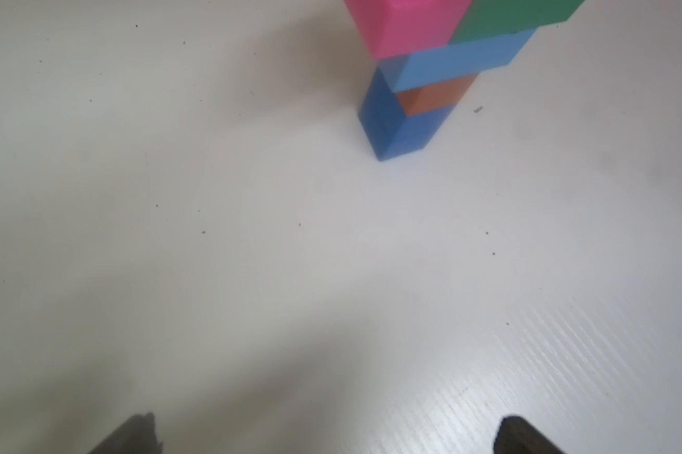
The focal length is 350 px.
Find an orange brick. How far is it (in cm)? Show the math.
Position in the image: (441, 94)
Opposite edges: (401, 104), (468, 88)
Apparent size = √((468 − 401)² + (104 − 88)²) = 69 px
Physical size ≈ 3.3 cm
Distance from the camera = focal length × physical size ÷ apparent size = 350 × 3.3 ÷ 69 = 16.7 cm
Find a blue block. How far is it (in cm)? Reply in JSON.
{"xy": [420, 68], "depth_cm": 13.0}
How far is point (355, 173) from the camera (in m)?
0.185
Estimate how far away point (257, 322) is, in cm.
15.3
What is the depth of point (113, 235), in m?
0.154
